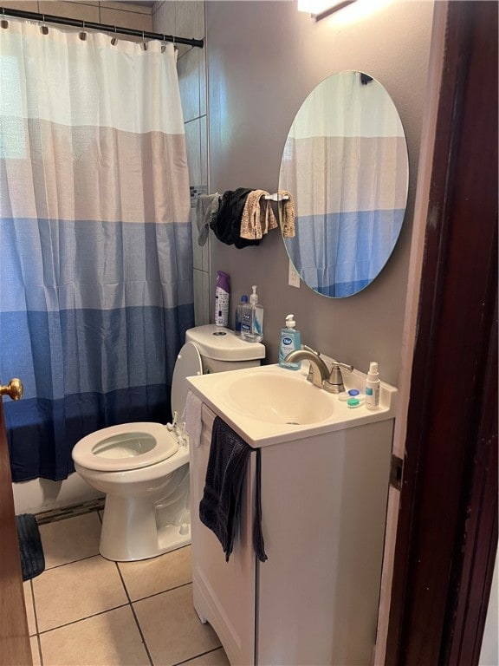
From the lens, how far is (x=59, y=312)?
2.16 meters

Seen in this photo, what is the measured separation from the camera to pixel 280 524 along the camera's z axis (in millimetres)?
1309

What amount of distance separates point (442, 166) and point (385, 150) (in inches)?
30.9

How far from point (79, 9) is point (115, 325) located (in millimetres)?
1541

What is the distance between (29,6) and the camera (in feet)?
7.42

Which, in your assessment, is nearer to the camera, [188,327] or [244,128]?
[244,128]

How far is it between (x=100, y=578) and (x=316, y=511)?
1106mm

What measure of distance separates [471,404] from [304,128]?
125 centimetres

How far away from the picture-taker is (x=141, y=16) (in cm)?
255

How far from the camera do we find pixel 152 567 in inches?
79.6

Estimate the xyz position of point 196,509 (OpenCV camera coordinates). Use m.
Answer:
(-0.18, 0.60, 1.66)

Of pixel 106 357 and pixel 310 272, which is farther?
pixel 106 357

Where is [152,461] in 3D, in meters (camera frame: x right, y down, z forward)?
(-0.38, 0.51, 1.93)

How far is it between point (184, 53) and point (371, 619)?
2.49 m

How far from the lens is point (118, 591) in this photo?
189cm

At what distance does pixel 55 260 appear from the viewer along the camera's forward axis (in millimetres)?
2121

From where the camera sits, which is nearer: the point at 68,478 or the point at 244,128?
the point at 244,128

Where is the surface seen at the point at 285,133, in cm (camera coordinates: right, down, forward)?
(13, -71, 175)

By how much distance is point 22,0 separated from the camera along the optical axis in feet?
7.32

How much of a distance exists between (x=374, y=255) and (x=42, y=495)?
1922mm

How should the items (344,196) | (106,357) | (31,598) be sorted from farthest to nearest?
(106,357), (31,598), (344,196)

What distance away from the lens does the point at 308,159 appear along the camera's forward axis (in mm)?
1638

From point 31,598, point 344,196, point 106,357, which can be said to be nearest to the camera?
point 344,196
